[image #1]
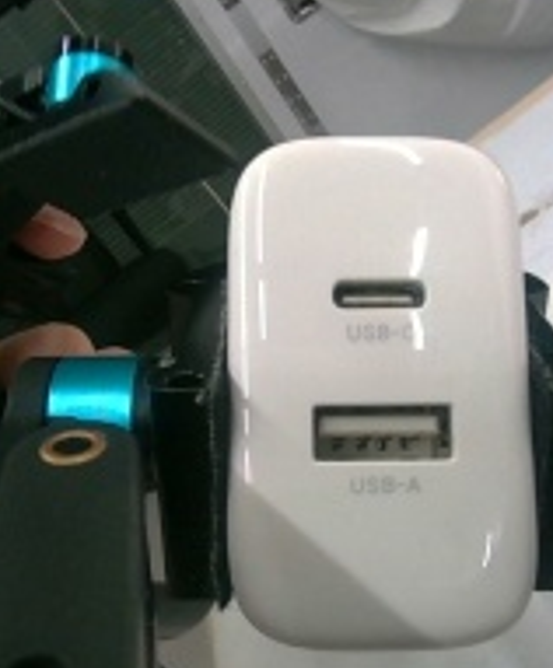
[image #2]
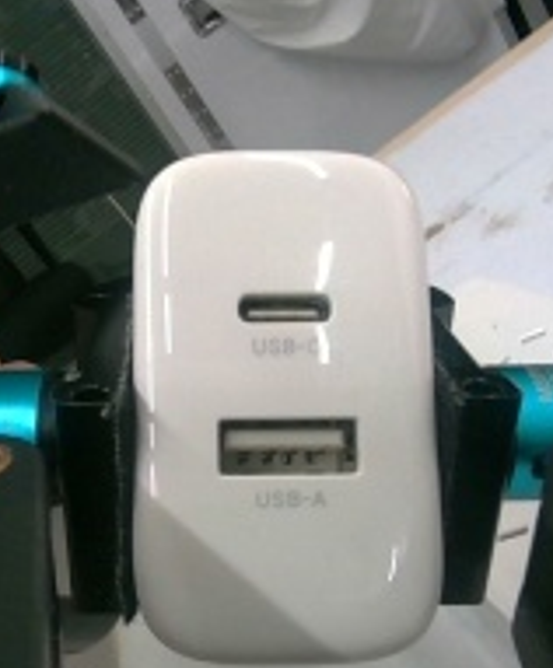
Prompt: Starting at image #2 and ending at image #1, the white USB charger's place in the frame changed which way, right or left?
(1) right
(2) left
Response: (1) right

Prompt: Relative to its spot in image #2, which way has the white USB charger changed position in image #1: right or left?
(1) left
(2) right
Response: (2) right

